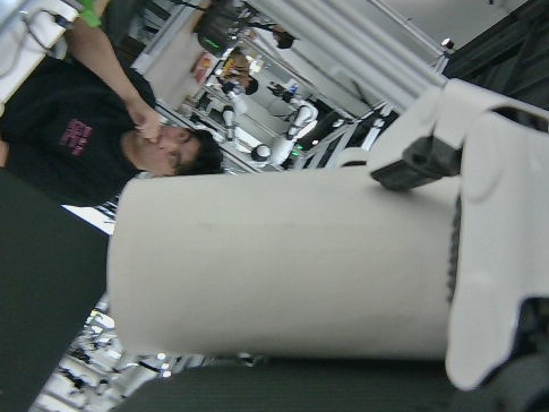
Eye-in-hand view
### Identify whichever of pixel (206, 232) and the person seen at (75, 128) lies farther from the camera.
Options: pixel (206, 232) | the person seen at (75, 128)
the person seen at (75, 128)

### Is pixel (497, 179) further back in the scene than pixel (425, 208)?
Options: Yes | No
No

### Estimate the distance from the camera to pixel (421, 65).
Options: 94.1 cm | 60.4 cm
60.4 cm

### Can you tell how far pixel (159, 224) is from the camera?
Options: 14.8 cm | 67.4 cm | 24.5 cm | 40.6 cm
14.8 cm

### Tell me the distance from the viewpoint to pixel (360, 301).
Options: 7.9 cm | 4.6 cm | 2.7 cm | 13.3 cm
13.3 cm

